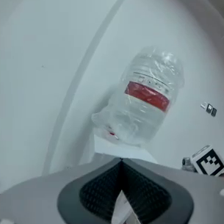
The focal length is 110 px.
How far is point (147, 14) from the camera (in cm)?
84.1
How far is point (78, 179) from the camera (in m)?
0.07
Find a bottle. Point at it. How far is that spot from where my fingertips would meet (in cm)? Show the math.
Where the fingertips would meet: pixel (127, 155), depth ≈ 11.0 cm
Bottle: pixel (143, 104), depth ≈ 44.1 cm
Ahead = object depth − fingertip depth = 44.1 − 11.0 = 33.1 cm
Right of the fingertips ≈ 8.7 cm
Down from the fingertips ≈ -5.3 cm
Straight-line distance = √(ahead² + right² + down²) = √(33.1² + 8.7² + (-5.3)²) = 34.6 cm
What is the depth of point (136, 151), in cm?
47.4
